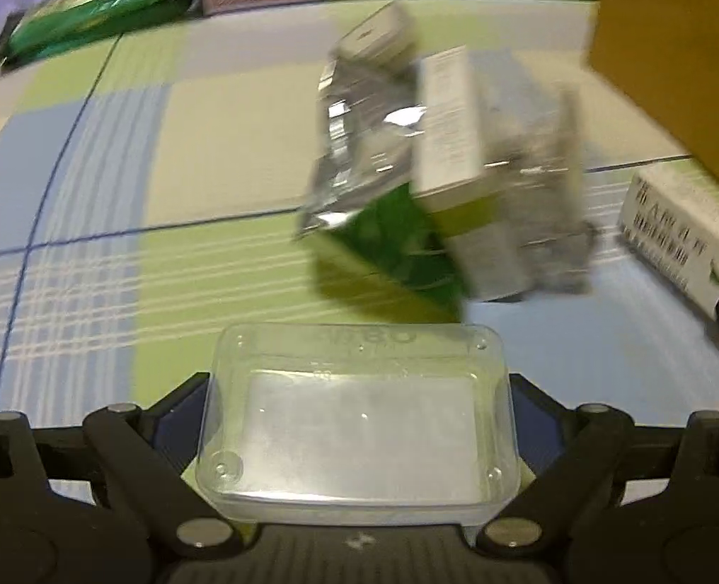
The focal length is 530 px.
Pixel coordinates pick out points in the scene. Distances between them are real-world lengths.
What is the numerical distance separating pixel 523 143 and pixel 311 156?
0.480 feet

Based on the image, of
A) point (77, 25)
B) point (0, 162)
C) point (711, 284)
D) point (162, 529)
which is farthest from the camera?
point (77, 25)

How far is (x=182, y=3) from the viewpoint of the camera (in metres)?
0.455

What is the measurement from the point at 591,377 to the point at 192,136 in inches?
11.05

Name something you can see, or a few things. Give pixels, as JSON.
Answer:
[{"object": "clear tub", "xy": [357, 424]}]

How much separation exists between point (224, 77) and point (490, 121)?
25.0 centimetres

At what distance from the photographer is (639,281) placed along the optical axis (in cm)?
25.2

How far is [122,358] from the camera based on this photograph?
21.9cm

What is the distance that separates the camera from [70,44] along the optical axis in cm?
42.7

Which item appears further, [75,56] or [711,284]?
[75,56]

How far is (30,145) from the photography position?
32.6cm

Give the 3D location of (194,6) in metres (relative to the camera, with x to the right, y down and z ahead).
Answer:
(-0.172, -0.292, 0.470)

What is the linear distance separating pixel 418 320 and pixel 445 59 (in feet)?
0.472

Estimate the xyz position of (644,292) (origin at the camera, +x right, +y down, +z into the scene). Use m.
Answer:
(0.148, 0.002, 0.246)

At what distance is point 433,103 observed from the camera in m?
0.239

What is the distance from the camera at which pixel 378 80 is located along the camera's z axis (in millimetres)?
295

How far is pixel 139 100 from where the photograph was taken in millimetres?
362

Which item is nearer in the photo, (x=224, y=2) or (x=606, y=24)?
(x=606, y=24)
